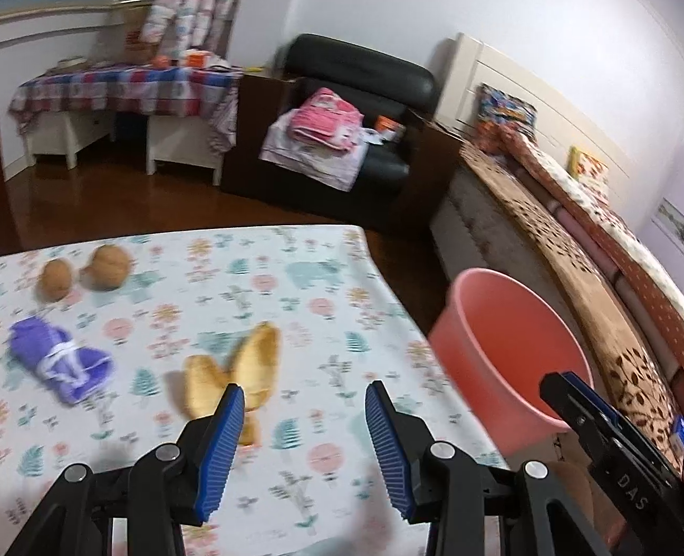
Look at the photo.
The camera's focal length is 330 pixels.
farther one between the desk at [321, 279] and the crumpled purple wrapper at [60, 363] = the desk
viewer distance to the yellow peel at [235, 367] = 208 mm
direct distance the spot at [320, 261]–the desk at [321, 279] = 27 mm
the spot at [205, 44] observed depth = 1207 mm
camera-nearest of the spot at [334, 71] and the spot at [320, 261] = the spot at [320, 261]
